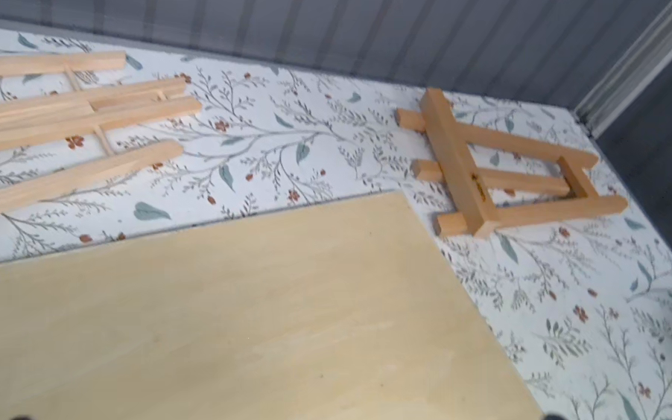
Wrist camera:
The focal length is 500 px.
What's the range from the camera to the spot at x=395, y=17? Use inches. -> 25.1 inches.
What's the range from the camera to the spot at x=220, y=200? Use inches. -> 18.2 inches.
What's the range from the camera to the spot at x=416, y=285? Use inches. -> 19.1 inches.
